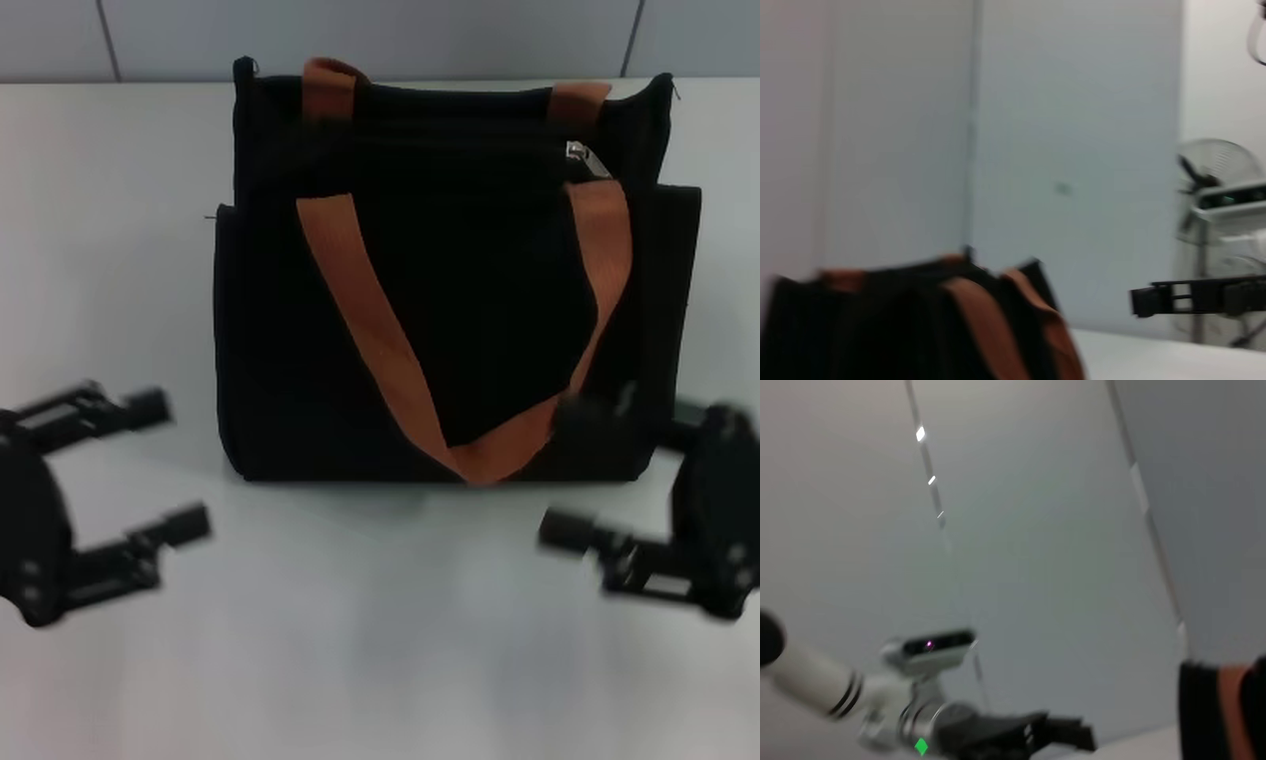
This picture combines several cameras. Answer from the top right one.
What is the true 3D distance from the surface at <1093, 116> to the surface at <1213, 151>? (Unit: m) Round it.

1.75 meters

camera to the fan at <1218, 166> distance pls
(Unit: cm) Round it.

240 centimeters

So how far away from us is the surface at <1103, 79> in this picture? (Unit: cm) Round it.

88 centimeters

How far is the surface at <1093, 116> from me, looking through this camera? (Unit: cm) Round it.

89 centimeters

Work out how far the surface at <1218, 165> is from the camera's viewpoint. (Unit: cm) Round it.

240 centimeters

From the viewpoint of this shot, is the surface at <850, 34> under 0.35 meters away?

No

